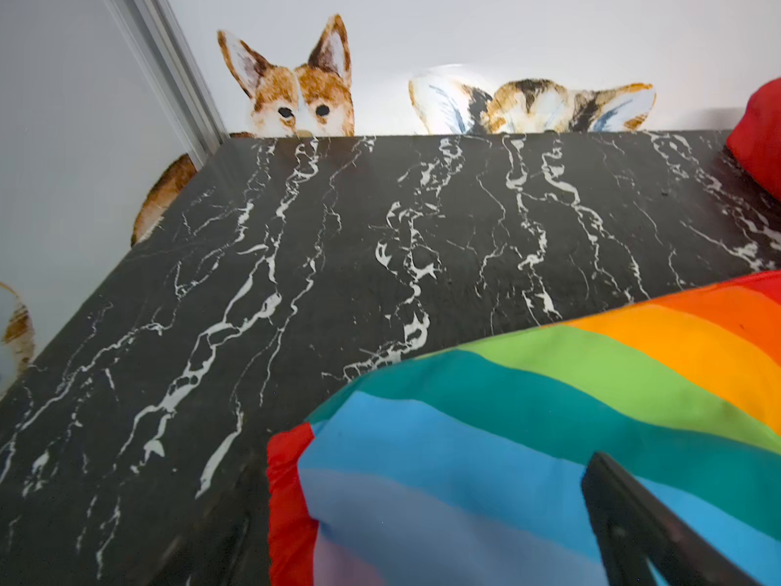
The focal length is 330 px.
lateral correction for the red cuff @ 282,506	Left
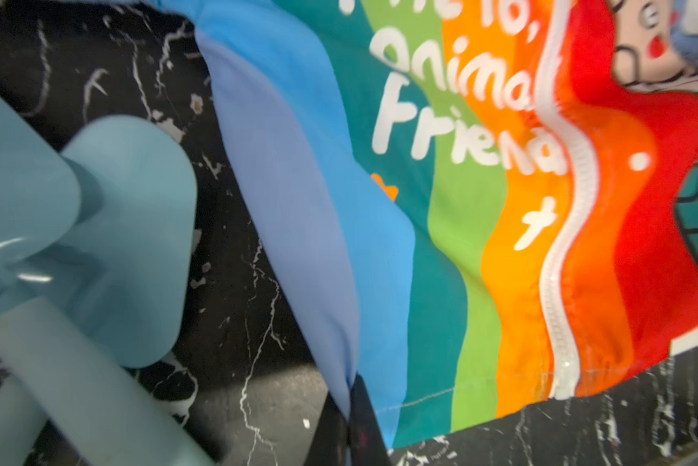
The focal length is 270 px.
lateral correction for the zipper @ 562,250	Right
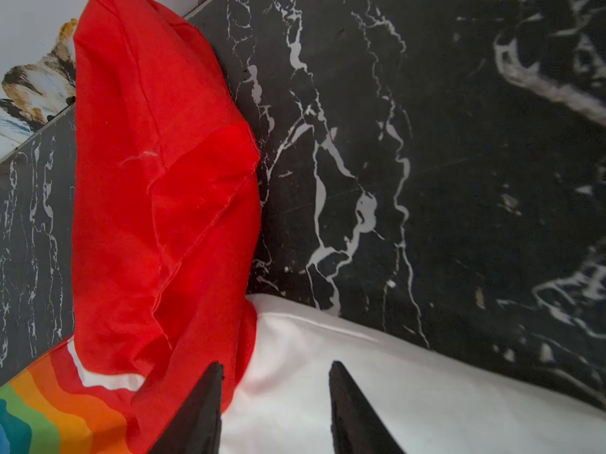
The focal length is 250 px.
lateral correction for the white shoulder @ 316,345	Right
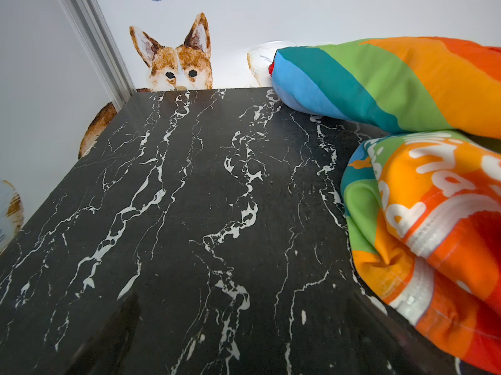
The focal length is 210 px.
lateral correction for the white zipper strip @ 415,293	Right
